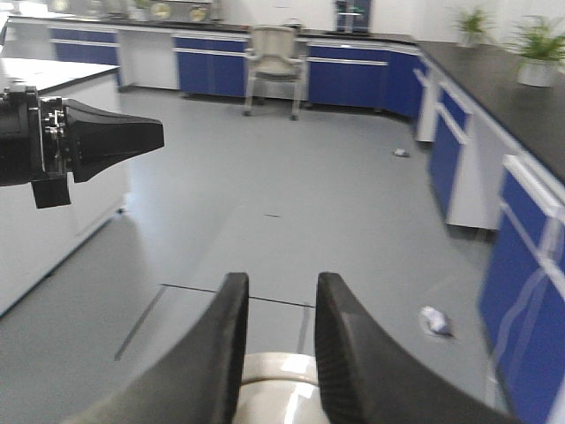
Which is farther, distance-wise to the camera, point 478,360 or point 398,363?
point 478,360

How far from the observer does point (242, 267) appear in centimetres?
182.8

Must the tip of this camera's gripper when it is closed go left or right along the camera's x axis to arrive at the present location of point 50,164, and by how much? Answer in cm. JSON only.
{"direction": "left", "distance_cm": 15.1}

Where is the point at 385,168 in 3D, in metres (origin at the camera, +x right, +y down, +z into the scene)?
(0.667, -0.200, 2.895)

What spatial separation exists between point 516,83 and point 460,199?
601 millimetres

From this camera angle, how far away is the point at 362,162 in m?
2.968

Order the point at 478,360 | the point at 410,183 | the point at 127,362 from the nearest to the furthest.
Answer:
the point at 127,362, the point at 478,360, the point at 410,183

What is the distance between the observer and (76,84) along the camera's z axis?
1.723 m

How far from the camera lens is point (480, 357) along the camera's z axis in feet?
4.952

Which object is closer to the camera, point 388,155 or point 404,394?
point 404,394

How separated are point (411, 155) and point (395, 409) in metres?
3.204

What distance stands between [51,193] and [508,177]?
137.9cm

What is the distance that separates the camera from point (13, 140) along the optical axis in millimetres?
294

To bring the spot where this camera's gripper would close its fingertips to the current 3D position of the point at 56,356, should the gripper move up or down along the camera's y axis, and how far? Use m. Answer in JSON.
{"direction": "down", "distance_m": 0.458}

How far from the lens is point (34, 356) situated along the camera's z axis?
1.353 m

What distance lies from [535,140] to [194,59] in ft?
10.741

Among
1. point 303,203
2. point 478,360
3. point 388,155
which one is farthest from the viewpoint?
point 388,155

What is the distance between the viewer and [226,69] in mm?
3960

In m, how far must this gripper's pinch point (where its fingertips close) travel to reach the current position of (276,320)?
1.634

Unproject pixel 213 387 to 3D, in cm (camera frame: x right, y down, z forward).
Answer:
(-1.1, 2.9, 6.7)

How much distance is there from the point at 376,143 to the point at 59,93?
2283mm

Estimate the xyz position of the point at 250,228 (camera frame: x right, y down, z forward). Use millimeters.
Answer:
(-165, 144, 2087)

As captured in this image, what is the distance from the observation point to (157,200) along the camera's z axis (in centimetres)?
230.7

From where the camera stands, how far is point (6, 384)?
1257mm

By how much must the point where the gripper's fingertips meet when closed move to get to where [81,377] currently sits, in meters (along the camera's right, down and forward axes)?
(-0.595, 0.495, 1.165)

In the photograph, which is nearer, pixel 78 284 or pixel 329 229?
pixel 78 284

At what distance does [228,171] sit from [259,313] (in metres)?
1.162
